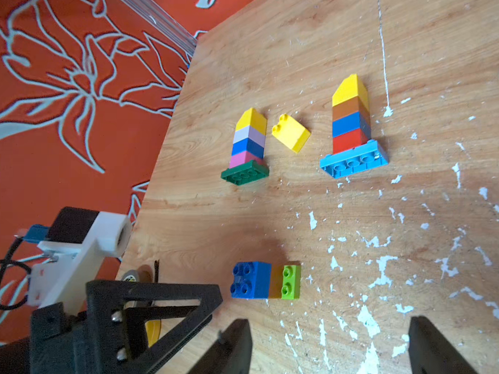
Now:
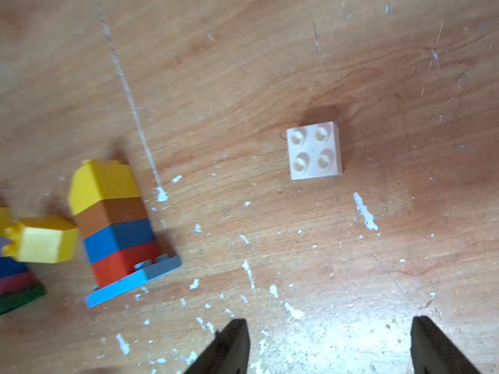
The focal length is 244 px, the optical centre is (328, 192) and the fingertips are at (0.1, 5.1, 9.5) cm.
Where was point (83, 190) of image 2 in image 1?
[347, 88]
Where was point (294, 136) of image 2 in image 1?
out of view
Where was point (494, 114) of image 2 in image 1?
out of view
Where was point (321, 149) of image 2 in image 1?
out of view
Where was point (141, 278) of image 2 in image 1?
[373, 147]
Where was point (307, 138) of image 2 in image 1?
out of view
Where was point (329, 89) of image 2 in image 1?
out of view
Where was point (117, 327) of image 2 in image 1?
[312, 206]
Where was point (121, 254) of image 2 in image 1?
[360, 131]
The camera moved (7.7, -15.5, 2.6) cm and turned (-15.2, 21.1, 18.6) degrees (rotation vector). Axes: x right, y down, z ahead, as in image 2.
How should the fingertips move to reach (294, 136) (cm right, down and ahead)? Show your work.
Match in image 1: out of view, so can't triangulate
Depth ~ 15.8 cm
Right of the camera ~ -2.2 cm
Down from the camera ~ -3.3 cm
Offset = (right, down, depth) - fingertips = (-2.2, -3.3, 15.8) - (0.1, 5.1, 9.5) = (-2.3, -8.4, 6.3) cm
Between the fingers? no
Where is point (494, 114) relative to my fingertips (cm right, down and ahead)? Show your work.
Match in image 1: out of view, so can't triangulate
Depth ~ 15.1 cm
Right of the camera ~ 10.3 cm
Down from the camera ~ -4.5 cm
Offset = (right, down, depth) - fingertips = (10.3, -4.5, 15.1) - (0.1, 5.1, 9.5) = (10.2, -9.6, 5.6) cm
Between the fingers? no
